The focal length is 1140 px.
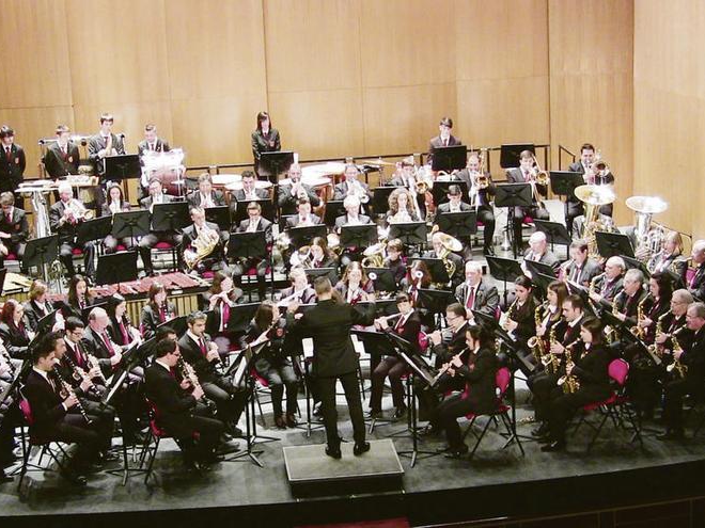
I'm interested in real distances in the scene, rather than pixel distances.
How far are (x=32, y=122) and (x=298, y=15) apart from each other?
14.5 feet

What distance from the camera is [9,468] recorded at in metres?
9.73

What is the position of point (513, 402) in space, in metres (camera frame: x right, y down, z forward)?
(1.35, 1.17, 9.55)

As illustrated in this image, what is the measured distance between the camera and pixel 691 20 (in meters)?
14.7

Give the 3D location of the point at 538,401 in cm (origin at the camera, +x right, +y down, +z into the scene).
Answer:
(160, 118, 973)

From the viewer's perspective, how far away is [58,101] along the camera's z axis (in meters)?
17.3

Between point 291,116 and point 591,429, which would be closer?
point 591,429

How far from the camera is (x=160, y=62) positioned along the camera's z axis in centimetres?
1757

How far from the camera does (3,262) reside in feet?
45.7

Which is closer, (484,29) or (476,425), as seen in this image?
(476,425)

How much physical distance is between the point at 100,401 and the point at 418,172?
624 cm

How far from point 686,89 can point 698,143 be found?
86 centimetres

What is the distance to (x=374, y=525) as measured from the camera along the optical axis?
8.92 m

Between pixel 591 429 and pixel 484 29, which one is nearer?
pixel 591 429

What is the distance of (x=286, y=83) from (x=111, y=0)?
2.96m

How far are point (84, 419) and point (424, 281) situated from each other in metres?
3.60

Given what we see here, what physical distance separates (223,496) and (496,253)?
6450mm

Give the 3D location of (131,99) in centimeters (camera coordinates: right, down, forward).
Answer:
(-340, -253, 1750)

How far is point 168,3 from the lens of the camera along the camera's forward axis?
57.3 ft

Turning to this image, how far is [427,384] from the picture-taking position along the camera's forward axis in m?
9.86

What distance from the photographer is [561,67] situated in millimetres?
17872
